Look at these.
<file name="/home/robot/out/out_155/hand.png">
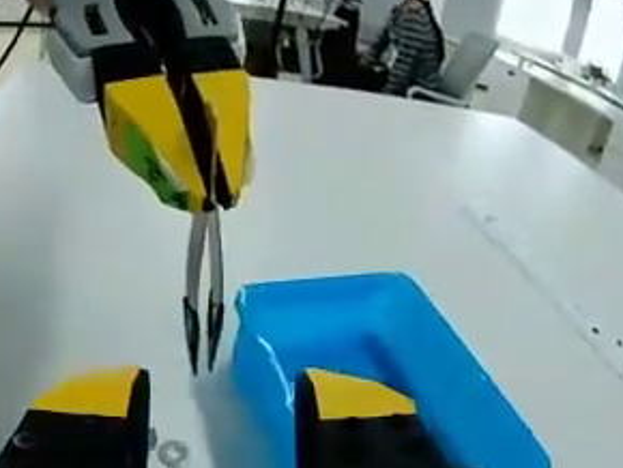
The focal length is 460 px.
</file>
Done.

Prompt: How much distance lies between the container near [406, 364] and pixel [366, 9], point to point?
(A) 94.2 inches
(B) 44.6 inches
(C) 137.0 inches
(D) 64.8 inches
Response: (A) 94.2 inches

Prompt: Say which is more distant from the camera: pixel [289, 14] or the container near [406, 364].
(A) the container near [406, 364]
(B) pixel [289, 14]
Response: (B) pixel [289, 14]

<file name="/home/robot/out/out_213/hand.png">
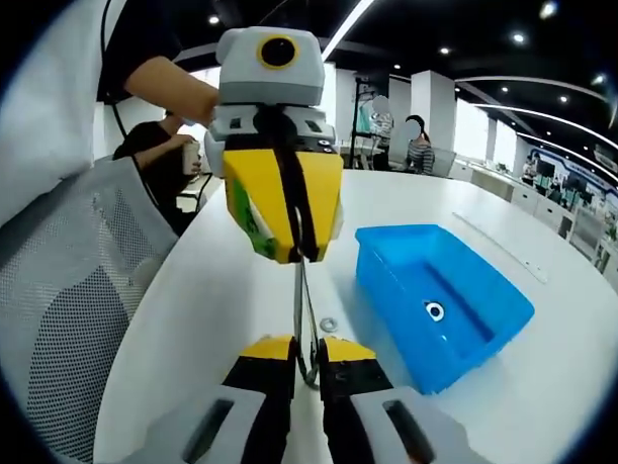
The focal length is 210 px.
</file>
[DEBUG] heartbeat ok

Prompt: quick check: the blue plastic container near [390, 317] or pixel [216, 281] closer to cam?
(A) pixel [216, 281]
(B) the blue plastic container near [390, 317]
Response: (B) the blue plastic container near [390, 317]

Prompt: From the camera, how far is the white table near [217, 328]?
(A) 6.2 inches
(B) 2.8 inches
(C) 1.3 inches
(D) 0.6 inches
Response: (A) 6.2 inches

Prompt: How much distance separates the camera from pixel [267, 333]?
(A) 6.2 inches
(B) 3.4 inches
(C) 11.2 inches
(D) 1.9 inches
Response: (A) 6.2 inches

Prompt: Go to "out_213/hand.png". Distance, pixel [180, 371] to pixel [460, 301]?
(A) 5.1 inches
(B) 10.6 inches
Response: (B) 10.6 inches

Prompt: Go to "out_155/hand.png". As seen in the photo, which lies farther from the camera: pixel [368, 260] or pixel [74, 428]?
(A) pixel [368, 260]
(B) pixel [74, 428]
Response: (A) pixel [368, 260]

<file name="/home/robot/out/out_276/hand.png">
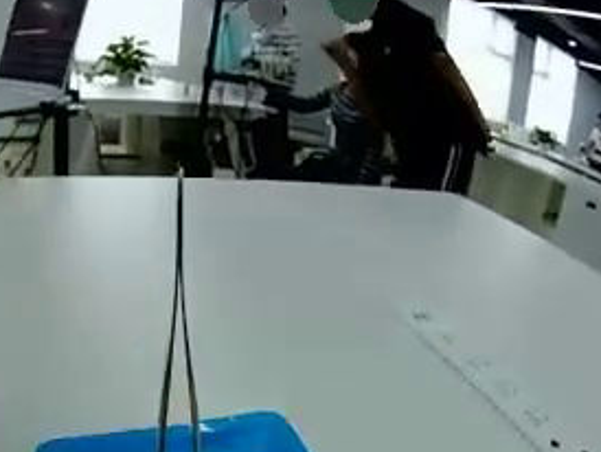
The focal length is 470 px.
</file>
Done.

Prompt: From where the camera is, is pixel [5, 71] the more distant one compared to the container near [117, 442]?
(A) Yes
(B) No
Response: (A) Yes

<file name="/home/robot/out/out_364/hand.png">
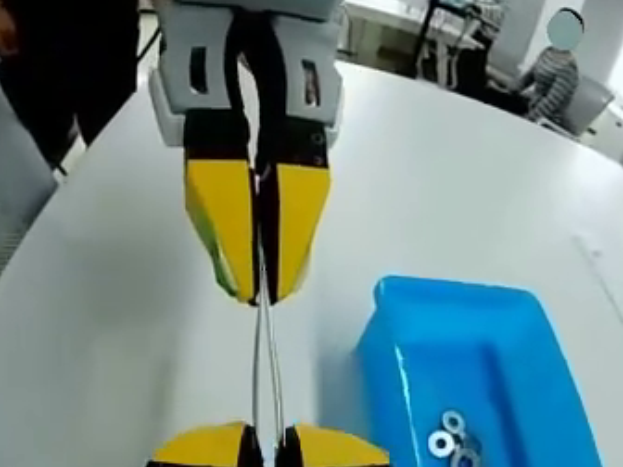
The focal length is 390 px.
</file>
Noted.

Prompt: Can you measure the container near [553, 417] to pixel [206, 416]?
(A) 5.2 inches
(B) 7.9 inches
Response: (B) 7.9 inches

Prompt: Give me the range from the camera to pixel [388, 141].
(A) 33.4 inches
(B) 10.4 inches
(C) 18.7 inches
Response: (C) 18.7 inches

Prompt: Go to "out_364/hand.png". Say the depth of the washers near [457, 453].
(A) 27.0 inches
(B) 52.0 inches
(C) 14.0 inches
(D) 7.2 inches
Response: (D) 7.2 inches

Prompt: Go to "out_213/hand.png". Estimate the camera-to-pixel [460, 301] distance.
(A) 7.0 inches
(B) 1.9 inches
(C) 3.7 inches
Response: (A) 7.0 inches

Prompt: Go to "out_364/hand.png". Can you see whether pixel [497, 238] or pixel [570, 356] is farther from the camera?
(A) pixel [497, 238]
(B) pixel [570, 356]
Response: (A) pixel [497, 238]

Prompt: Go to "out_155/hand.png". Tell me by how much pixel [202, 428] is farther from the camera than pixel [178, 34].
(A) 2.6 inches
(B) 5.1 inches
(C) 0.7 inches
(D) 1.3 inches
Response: (A) 2.6 inches

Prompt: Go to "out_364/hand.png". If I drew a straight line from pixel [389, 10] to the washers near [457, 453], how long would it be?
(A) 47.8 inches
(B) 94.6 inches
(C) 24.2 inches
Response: (B) 94.6 inches

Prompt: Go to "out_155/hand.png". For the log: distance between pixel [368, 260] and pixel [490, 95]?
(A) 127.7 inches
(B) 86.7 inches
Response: (A) 127.7 inches

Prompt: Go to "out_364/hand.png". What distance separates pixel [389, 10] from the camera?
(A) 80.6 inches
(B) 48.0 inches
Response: (A) 80.6 inches

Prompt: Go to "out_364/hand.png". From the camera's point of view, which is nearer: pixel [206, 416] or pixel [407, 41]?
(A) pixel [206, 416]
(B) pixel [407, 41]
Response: (A) pixel [206, 416]

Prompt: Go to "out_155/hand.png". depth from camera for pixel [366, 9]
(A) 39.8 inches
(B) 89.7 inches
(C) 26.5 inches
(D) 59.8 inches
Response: (B) 89.7 inches

